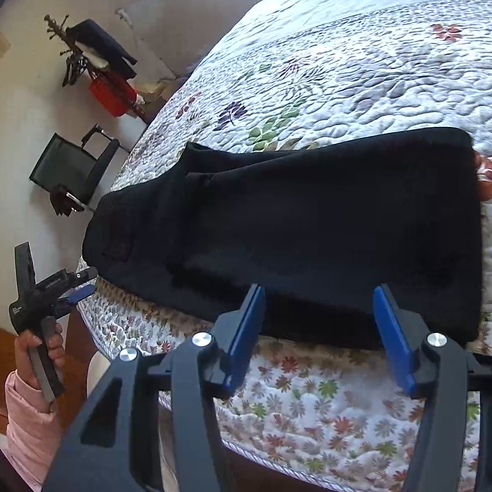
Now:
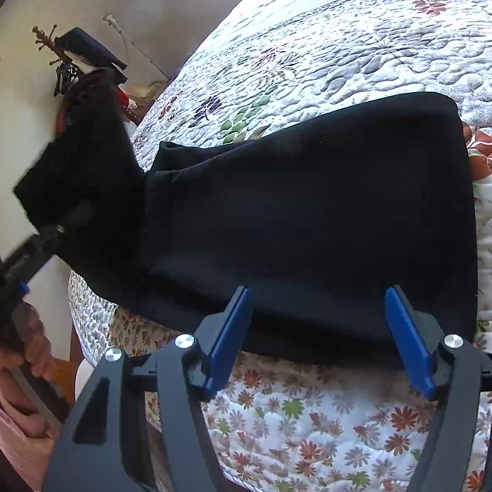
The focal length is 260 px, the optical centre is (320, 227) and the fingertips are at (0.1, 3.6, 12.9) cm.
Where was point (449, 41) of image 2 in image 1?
[465, 72]
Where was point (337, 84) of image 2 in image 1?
[365, 106]
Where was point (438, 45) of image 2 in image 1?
[455, 75]
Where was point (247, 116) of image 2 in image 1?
[277, 126]
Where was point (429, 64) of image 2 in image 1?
[447, 94]
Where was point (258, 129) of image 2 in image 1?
[290, 140]
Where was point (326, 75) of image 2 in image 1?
[354, 95]
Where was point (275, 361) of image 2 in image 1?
[311, 347]
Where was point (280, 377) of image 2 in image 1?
[316, 362]
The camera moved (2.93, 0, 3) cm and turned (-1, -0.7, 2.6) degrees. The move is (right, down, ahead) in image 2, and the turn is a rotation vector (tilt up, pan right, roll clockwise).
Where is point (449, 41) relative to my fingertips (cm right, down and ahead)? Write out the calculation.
Match in image 1: (465, 72)
Lens distortion: too large to triangulate
Depth by eye: about 18.9 cm
Right of the camera: about 13.1 cm
Down from the camera: about -19.0 cm
Offset = (right, down, depth) - fingertips = (13.1, -19.0, 18.9) - (0.1, 3.6, 12.9) = (13.0, -22.6, 6.0) cm
Would closing now pinch that exact spot? no
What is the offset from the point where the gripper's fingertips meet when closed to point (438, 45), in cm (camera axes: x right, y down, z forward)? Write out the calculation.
Match in image 1: (455, 75)
Lens distortion: too large to triangulate
Depth by eye: about 19.4 cm
Right of the camera: about 11.9 cm
Down from the camera: about -18.4 cm
Offset = (right, down, depth) - fingertips = (11.9, -18.4, 19.4) - (0.1, 3.6, 12.9) = (11.8, -22.0, 6.5) cm
Would closing now pinch that exact spot? no
